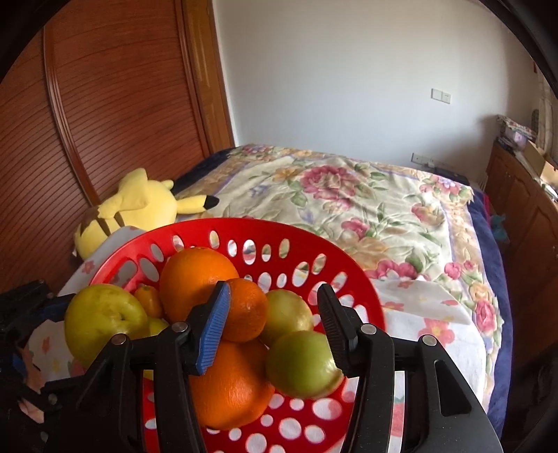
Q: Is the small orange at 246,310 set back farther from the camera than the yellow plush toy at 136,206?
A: nope
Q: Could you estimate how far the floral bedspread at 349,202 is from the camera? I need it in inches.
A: 31.8 inches
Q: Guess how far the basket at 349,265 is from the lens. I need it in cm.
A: 15.4 centimeters
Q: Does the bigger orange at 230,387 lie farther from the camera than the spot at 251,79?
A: nope
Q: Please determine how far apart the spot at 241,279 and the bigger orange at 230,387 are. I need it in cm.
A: 7.6 centimeters
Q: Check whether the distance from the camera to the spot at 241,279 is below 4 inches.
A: nope
